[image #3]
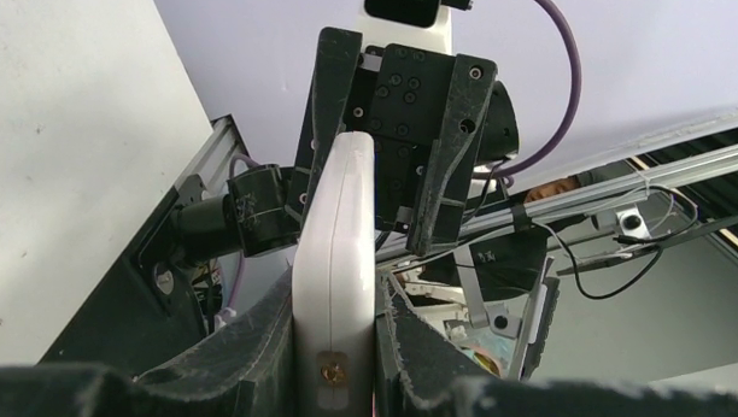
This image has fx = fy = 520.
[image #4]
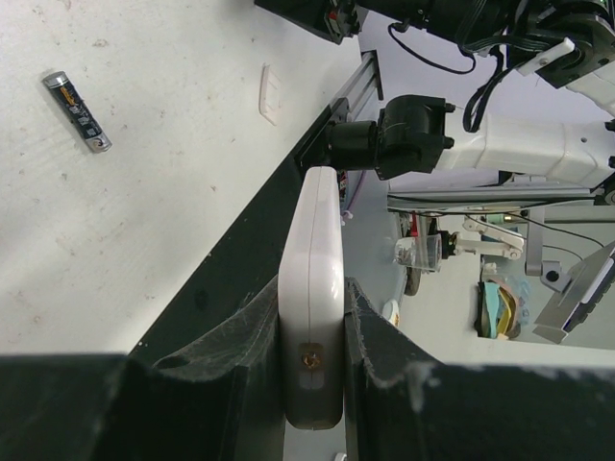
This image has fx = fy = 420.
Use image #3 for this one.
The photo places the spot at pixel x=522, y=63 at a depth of eighty-two centimetres.
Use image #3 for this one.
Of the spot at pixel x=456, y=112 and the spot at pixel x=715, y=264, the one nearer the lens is the spot at pixel x=456, y=112.
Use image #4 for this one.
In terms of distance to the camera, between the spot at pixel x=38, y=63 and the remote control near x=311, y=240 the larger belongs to the spot at pixel x=38, y=63.
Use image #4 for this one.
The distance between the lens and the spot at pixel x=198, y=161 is thirty-one centimetres.
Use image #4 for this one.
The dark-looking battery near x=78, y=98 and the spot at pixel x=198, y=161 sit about eleven centimetres from each other.
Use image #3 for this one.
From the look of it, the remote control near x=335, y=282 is ten centimetres from the camera.
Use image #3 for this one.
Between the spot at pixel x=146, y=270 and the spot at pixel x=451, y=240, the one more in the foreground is the spot at pixel x=451, y=240.
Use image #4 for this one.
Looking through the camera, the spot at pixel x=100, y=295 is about twenty-four centimetres away.
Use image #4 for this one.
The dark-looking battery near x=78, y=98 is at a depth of twenty-two centimetres.
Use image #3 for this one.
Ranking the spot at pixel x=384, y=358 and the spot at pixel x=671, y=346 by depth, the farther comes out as the spot at pixel x=671, y=346.
